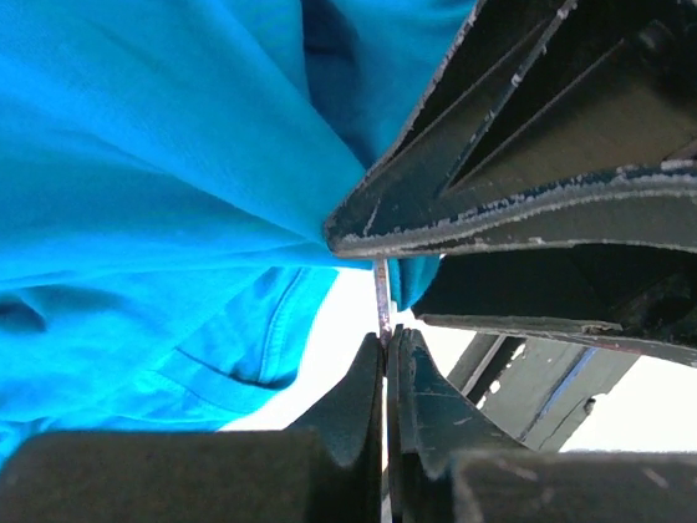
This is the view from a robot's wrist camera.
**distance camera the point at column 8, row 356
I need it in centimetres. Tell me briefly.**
The depth is 24.8cm.

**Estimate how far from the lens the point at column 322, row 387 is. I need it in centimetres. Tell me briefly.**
It's 31.9cm away.

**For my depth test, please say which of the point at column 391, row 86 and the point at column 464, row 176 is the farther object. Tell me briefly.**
The farther one is the point at column 391, row 86.

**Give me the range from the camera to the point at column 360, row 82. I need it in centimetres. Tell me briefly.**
I'd say 21.3cm.

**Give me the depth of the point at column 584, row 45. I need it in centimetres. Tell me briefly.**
Somewhere near 9.4cm.

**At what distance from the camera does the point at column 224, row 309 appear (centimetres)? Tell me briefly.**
Roughly 26.4cm.

